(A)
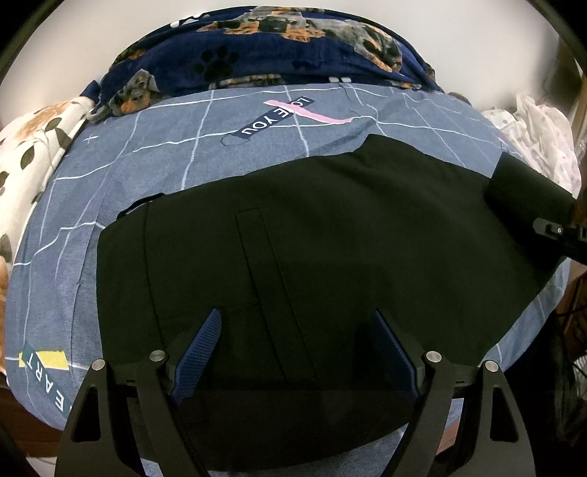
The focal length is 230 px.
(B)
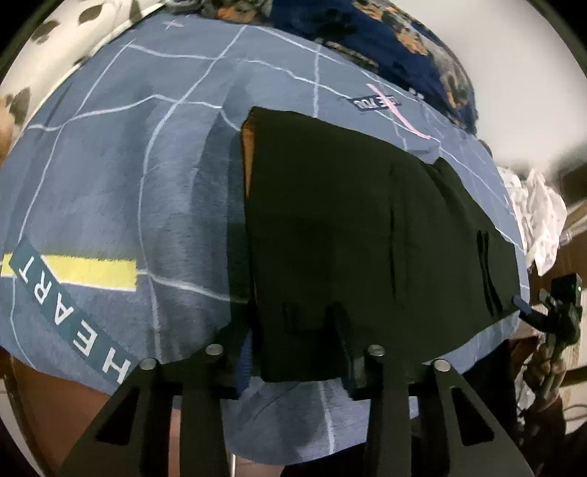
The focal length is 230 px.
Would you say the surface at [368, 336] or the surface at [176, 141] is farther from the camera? The surface at [176, 141]
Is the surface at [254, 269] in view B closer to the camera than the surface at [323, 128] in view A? Yes
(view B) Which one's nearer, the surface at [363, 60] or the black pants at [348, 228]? The black pants at [348, 228]
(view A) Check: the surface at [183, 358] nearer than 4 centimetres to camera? No
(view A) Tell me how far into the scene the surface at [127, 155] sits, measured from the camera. 21.3 centimetres
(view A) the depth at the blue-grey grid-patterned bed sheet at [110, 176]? 19.2 centimetres
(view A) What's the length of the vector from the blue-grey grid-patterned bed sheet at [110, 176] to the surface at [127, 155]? 4.0 centimetres
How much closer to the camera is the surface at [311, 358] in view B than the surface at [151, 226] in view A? 2.9 centimetres
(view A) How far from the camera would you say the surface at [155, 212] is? 14.0 centimetres
